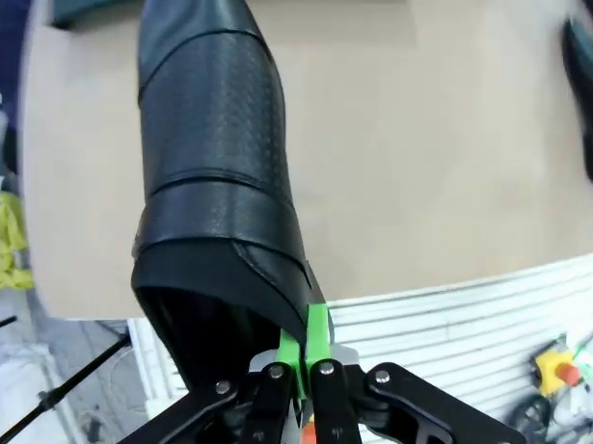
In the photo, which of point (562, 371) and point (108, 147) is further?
point (562, 371)

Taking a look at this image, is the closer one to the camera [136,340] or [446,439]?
[446,439]

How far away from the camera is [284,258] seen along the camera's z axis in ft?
0.418

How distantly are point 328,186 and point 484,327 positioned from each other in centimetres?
41.2

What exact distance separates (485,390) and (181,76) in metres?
0.703

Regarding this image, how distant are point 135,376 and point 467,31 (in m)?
1.594

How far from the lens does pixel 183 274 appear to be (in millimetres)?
114

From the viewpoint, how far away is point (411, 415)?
0.286 feet

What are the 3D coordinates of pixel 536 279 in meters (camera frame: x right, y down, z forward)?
(0.452, 0.106, 0.544)

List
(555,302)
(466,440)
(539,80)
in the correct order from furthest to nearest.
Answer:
(555,302), (539,80), (466,440)

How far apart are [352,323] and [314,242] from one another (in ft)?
0.706

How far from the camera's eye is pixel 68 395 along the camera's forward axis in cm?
128.6

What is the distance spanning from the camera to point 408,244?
0.390 m

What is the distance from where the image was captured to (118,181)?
0.371 m

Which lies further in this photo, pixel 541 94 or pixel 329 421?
pixel 541 94

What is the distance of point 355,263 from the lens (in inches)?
15.29

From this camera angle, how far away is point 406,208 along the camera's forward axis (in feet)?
1.272

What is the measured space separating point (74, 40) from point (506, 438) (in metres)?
0.545

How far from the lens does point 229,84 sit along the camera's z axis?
0.139m

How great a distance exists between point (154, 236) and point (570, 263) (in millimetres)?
740

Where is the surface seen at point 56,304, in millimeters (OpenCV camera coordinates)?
(-317, 107, 375)

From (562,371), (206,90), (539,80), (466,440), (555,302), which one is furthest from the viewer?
(555,302)

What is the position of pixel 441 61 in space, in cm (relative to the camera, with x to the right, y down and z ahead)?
(17.9, -20.2, 37.9)
